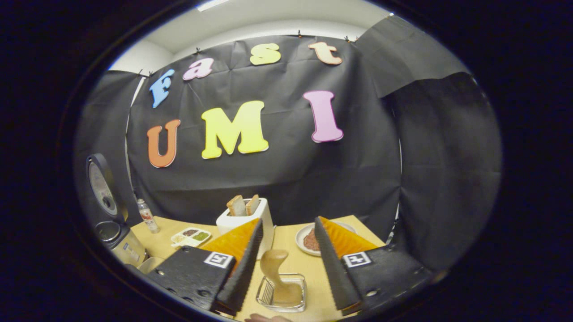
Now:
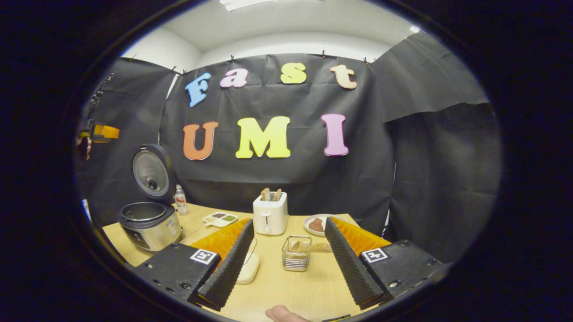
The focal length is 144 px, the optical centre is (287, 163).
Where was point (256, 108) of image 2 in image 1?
[223, 96]
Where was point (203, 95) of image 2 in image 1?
[166, 93]
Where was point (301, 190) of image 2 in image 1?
[289, 191]
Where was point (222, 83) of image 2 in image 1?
[185, 76]
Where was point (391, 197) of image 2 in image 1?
[400, 187]
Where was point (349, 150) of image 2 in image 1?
[344, 134]
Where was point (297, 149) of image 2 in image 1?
[276, 139]
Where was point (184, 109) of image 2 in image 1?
[148, 112]
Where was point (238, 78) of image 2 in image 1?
[202, 67]
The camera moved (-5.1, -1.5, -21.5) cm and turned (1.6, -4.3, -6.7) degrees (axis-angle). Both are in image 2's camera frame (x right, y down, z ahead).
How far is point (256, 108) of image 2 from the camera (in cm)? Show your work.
Match in image 1: (223, 96)
Lens distortion: too large to triangulate
Depth by eye ≈ 93.8 cm
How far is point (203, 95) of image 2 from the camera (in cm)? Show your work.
Match in image 1: (166, 93)
Lens distortion: too large to triangulate
Depth by eye ≈ 91.6 cm
